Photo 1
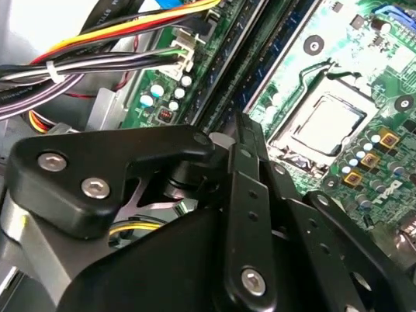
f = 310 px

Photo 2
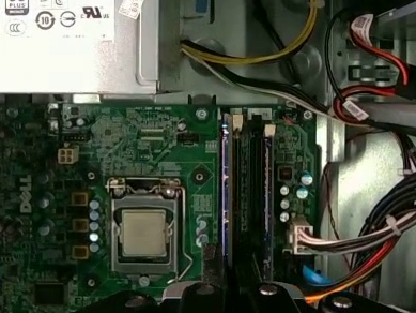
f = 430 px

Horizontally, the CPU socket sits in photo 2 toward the left.
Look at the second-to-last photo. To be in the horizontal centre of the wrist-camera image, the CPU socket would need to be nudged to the left.
